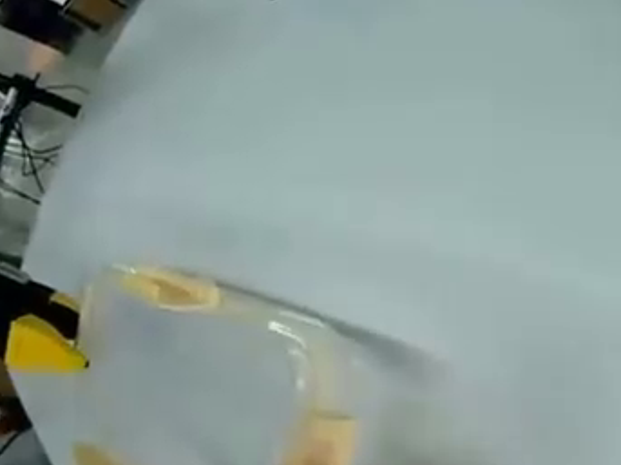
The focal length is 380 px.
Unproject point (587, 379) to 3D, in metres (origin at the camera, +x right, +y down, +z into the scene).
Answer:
(0.120, 0.053, 0.123)

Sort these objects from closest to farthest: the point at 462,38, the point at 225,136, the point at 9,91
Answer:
the point at 462,38 → the point at 225,136 → the point at 9,91

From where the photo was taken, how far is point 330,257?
0.214 m

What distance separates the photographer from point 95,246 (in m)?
0.390

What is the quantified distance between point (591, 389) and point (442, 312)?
8.0 cm

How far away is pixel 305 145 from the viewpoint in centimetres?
25.4

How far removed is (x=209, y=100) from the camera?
1.136 ft

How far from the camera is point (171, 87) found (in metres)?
0.412

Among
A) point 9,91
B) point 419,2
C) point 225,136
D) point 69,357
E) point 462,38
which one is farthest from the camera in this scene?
point 9,91

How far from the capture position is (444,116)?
0.671 feet

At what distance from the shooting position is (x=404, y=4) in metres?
0.254

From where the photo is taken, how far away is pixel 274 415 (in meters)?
0.182

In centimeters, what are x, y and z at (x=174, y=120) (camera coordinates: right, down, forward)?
(-13.7, -12.3, 37.3)

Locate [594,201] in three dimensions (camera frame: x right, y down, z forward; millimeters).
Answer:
(134, -23, 146)

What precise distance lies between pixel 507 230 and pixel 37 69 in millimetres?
5310

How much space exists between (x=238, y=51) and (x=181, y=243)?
0.674ft

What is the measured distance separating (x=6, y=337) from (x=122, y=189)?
0.263 meters

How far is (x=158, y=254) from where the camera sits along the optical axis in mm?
308

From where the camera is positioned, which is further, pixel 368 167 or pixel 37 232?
pixel 37 232

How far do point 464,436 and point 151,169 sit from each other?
0.356 metres

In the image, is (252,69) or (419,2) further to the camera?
(252,69)

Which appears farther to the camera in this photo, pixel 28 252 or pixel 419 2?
pixel 28 252

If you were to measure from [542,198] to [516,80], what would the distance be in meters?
0.077
